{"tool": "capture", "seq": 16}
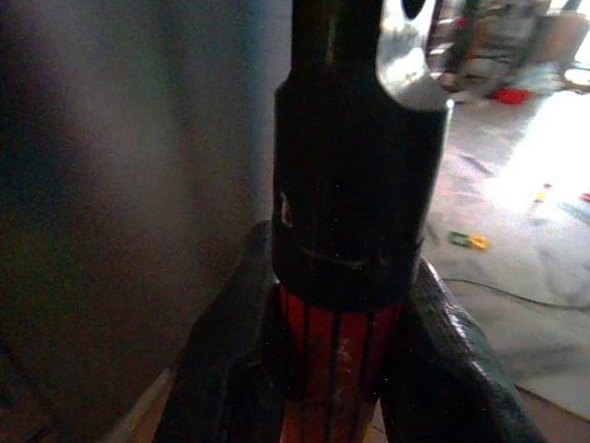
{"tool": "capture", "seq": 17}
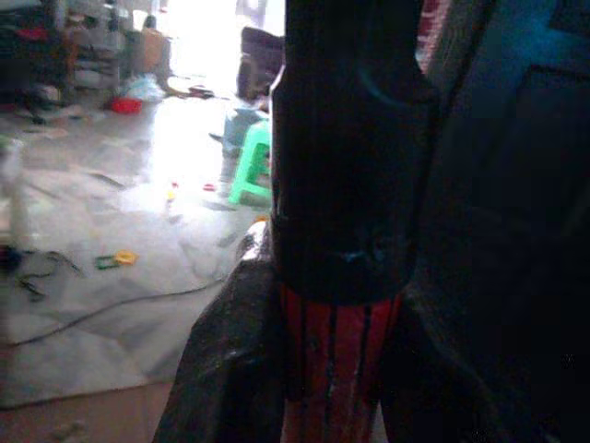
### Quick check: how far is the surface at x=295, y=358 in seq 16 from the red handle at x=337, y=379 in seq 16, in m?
Around 0.008 meters.

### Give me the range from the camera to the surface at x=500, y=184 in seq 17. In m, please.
Around 0.905 meters.

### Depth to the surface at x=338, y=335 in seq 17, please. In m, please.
Around 0.062 meters.

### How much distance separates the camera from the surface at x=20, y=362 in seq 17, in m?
Around 0.930 meters.

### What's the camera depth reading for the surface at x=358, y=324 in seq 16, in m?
Around 0.060 meters.

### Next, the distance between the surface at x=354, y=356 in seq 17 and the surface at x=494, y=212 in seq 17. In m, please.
Around 0.990 meters.

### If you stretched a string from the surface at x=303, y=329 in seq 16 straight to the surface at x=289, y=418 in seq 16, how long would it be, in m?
Around 0.027 meters.

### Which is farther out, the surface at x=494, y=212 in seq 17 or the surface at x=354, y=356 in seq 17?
The surface at x=494, y=212 in seq 17.

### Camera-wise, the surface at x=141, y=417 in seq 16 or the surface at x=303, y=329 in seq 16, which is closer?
The surface at x=303, y=329 in seq 16.

